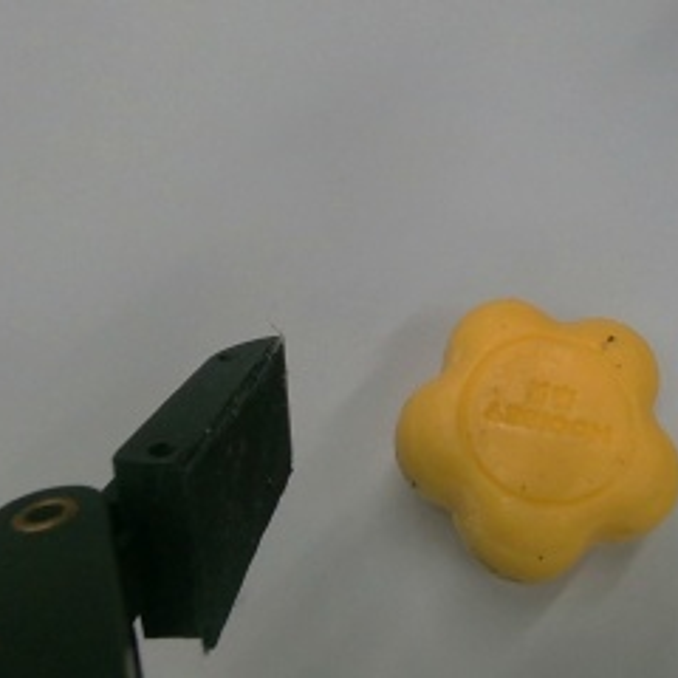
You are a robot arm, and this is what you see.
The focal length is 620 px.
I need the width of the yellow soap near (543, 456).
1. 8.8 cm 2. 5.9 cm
2
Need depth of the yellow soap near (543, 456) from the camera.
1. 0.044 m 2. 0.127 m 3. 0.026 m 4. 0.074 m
2
